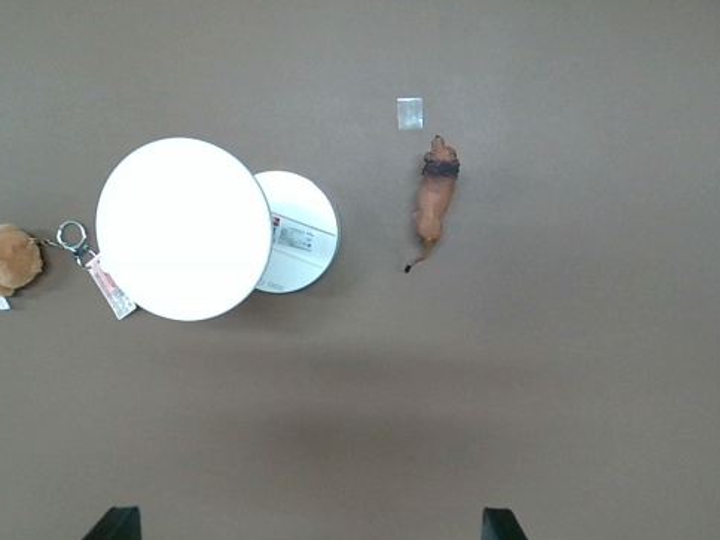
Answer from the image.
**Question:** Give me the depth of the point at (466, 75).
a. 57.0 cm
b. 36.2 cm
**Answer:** a

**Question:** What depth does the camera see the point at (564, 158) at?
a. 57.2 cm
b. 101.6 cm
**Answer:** a

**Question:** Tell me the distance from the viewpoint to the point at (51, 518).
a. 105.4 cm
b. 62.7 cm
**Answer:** b

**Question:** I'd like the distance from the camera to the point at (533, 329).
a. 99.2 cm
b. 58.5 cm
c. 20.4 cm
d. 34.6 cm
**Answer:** b

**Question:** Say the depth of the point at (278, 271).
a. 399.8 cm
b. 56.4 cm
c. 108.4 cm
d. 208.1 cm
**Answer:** b

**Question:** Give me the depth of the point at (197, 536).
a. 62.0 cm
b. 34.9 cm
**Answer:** a

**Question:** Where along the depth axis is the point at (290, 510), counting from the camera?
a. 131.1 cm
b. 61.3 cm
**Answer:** b

